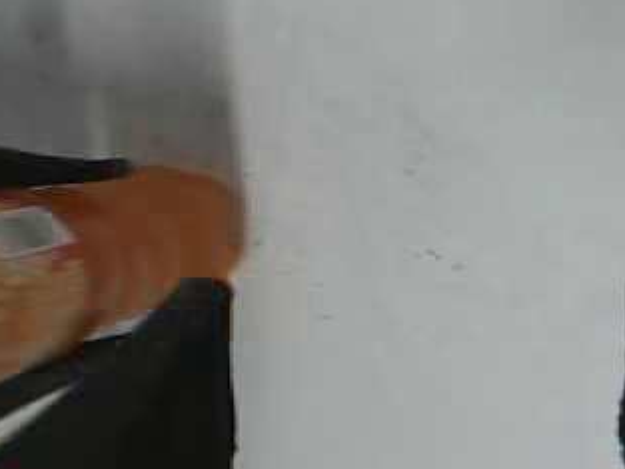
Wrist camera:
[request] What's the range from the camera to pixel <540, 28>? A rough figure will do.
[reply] 37 cm
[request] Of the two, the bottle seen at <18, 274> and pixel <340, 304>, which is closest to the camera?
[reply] The bottle seen at <18, 274>
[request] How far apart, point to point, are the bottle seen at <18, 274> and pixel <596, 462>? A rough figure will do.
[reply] 23 cm
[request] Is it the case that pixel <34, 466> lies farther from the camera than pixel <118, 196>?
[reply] Nope
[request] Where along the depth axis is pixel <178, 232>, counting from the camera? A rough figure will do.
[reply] 39 cm
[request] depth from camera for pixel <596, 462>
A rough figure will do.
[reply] 39 cm
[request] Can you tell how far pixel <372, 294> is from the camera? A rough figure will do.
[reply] 41 cm
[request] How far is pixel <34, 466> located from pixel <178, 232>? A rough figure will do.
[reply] 31 cm
